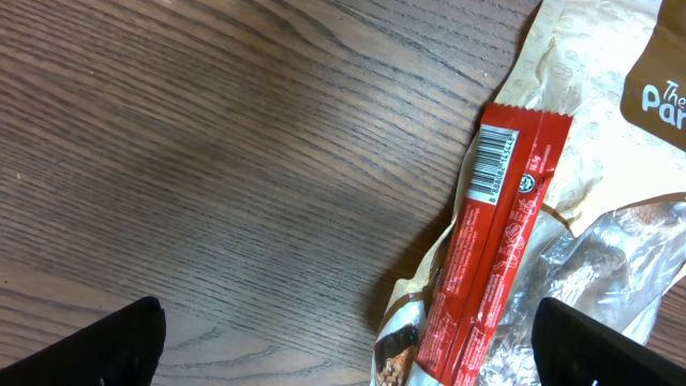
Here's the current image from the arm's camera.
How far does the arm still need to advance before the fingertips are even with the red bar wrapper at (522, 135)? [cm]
6.9
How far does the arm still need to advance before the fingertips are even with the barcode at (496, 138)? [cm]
7.3
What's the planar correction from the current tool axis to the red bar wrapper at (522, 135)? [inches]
right by 2.9; up by 1.2
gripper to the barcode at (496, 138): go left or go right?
right
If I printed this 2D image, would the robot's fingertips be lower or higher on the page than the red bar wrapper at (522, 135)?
lower
